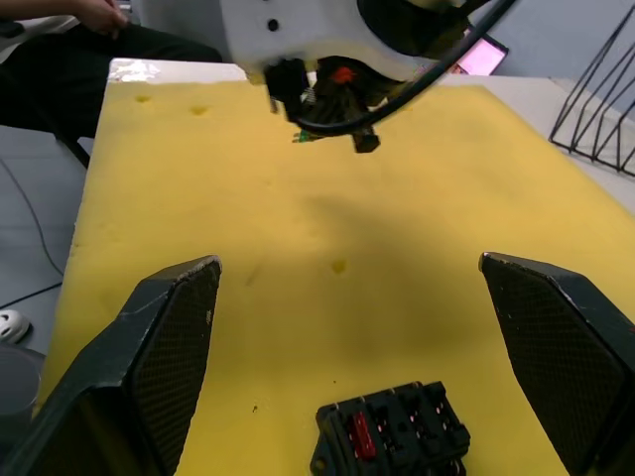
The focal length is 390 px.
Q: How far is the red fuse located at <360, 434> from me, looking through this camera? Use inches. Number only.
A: 6.9
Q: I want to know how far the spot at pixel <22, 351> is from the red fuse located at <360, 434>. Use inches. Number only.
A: 13.7
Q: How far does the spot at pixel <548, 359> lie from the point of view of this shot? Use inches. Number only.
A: 3.0
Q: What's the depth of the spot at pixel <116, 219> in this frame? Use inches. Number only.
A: 11.2
